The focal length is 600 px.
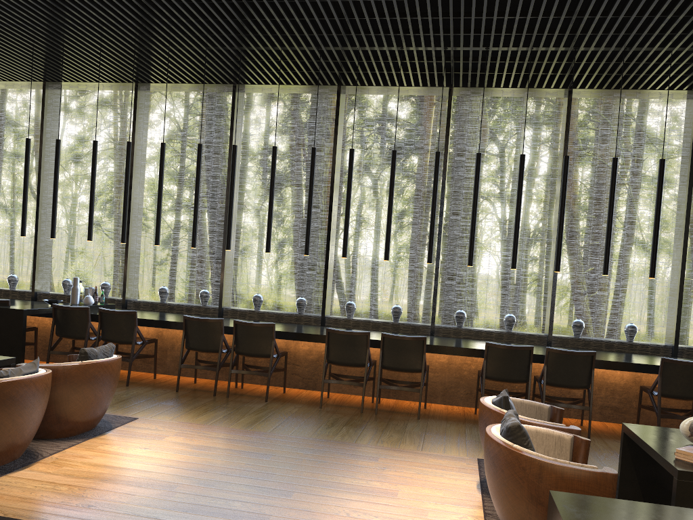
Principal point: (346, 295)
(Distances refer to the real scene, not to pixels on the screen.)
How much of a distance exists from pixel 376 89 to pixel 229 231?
9.38 feet

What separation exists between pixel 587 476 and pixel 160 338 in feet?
18.8

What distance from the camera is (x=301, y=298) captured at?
8343 millimetres

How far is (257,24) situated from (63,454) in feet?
15.4

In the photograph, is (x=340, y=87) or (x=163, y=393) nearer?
(x=163, y=393)

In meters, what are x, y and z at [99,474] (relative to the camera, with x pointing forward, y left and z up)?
(3.81, 1.57, -1.14)

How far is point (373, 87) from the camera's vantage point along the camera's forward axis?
26.4 feet

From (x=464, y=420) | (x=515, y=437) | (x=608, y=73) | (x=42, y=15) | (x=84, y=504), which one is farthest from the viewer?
(x=608, y=73)

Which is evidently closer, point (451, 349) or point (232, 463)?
point (232, 463)

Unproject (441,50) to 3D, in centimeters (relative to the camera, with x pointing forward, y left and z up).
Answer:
(662, -105, 271)

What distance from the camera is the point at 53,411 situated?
439 centimetres

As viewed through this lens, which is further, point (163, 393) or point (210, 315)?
point (210, 315)

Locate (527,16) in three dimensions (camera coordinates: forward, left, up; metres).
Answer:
(5.65, -1.71, 2.63)

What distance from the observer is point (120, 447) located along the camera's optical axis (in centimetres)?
441

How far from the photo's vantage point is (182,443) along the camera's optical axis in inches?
181

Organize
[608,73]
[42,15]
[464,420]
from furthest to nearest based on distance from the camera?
[608,73] → [42,15] → [464,420]

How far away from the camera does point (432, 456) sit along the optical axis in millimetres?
4727

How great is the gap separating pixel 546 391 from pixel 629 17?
3.79m

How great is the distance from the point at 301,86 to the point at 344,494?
241 inches

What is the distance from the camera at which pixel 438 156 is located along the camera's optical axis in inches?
265

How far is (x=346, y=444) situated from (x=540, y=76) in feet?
17.8

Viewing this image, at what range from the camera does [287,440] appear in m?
4.89

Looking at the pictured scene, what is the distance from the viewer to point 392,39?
7017mm
